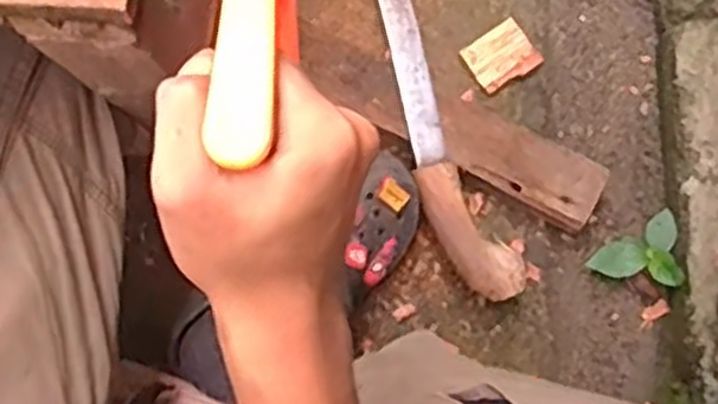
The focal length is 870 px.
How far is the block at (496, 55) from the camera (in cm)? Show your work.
Edges: (472, 77), (529, 39)
Real size ≈ 6.6 cm
Apparent size = √((529 − 472)² + (77 − 39)²) = 69 px
Distance from the camera = focal length × real size / apparent size = 870 × 6.6 / 69 = 83.2 cm
